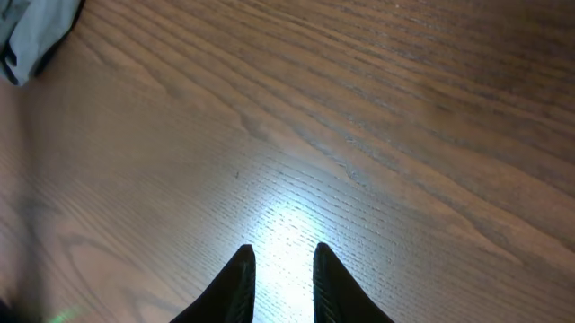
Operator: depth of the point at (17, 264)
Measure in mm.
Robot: 381
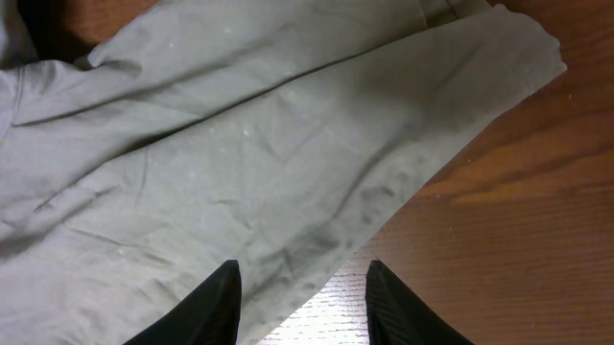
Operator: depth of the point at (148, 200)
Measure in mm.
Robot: 240
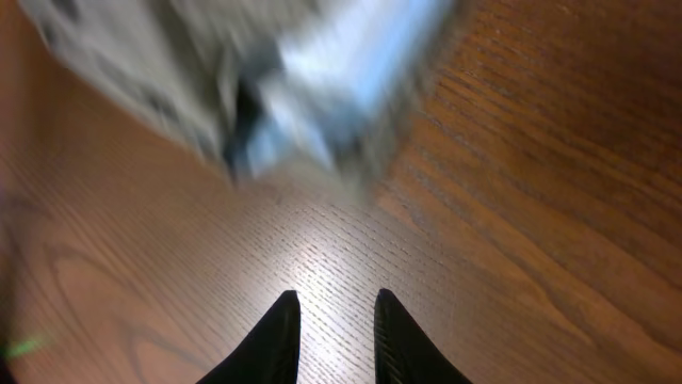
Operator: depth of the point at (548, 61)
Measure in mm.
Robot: 182
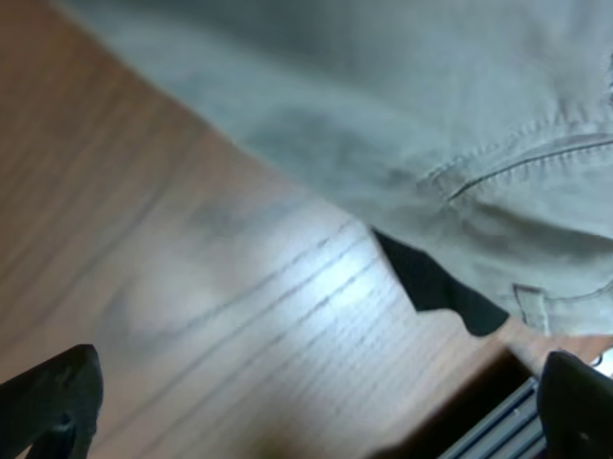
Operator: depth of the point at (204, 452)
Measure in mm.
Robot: 258
